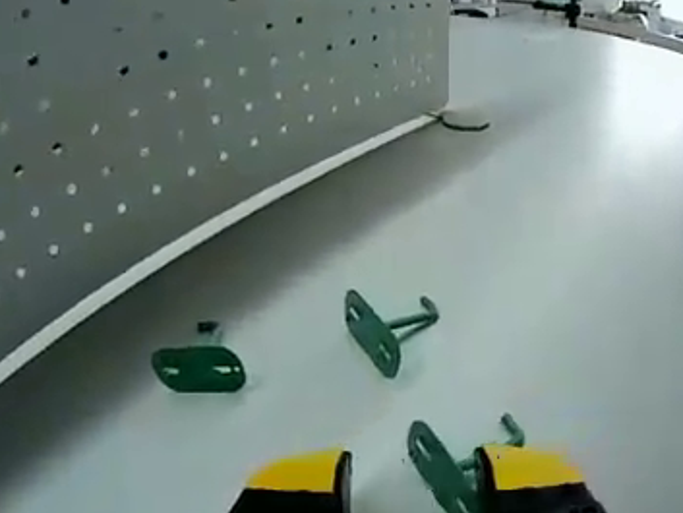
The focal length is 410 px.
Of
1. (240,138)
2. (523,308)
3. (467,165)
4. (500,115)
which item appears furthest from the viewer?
(500,115)

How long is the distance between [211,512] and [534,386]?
140mm

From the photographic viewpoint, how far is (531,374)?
0.515 feet

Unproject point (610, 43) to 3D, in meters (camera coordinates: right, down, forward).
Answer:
(0.890, -0.748, 1.044)

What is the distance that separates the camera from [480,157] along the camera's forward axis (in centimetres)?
32.9

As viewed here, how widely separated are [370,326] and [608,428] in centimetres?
10.9

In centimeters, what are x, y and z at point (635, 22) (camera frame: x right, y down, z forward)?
(228.9, -195.1, 228.1)

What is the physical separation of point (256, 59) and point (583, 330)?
0.25 meters

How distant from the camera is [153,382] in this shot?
0.589 ft

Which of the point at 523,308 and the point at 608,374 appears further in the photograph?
the point at 523,308

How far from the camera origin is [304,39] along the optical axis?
267 millimetres

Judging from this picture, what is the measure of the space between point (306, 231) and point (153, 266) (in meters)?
0.11

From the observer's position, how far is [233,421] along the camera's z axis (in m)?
0.16

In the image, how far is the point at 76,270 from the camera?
21.3cm

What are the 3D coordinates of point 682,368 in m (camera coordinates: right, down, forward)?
(0.156, 0.054, 0.137)

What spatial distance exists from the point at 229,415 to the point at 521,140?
343 mm

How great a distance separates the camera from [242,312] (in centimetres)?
21.3

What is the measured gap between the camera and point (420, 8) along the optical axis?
1.085 feet

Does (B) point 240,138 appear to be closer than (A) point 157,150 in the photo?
No

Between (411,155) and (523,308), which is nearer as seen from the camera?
(523,308)

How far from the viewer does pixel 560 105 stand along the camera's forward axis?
445 mm

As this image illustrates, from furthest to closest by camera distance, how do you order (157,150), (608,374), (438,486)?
1. (157,150)
2. (608,374)
3. (438,486)

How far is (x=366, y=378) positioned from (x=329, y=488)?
0.264ft
